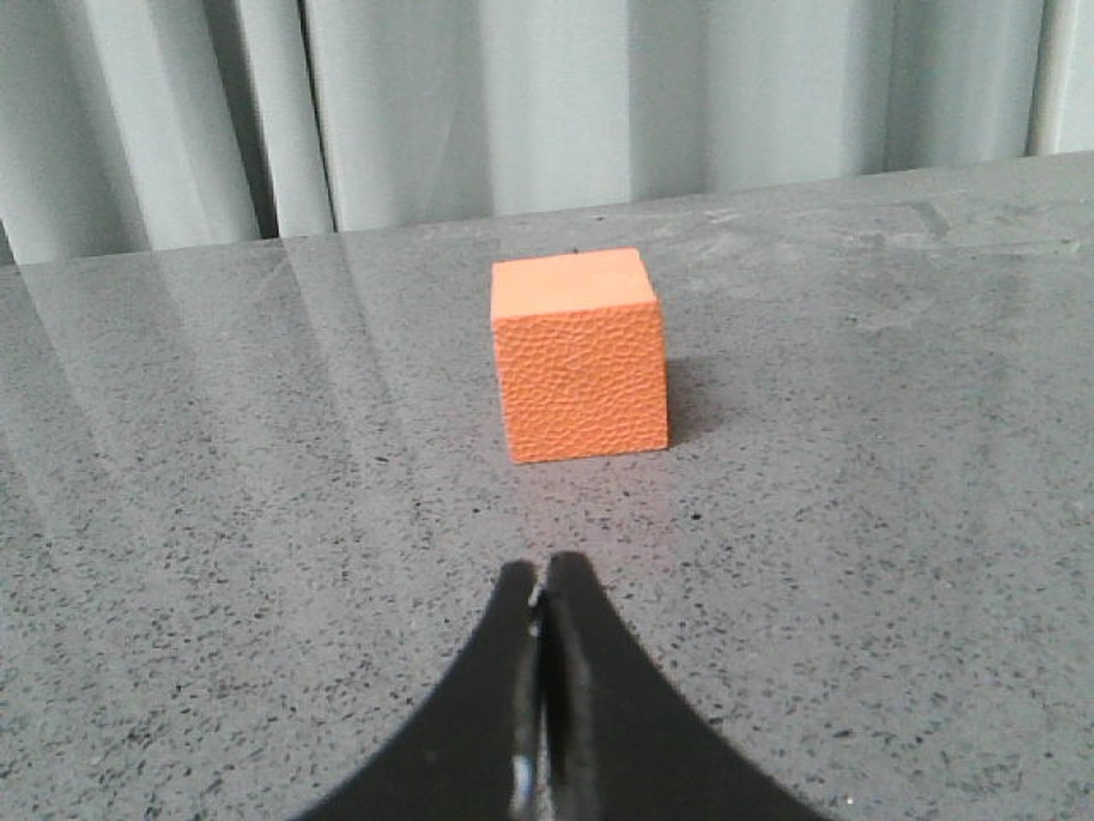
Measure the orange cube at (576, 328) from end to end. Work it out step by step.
Physical span ≈ 8.2 cm
Opposite edges: (569, 253), (590, 454)
Span in the image = √((590 − 569)² + (454 − 253)²) = 202 px
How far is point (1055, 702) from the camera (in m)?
0.195
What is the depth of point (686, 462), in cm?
30.4
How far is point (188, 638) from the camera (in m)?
0.247
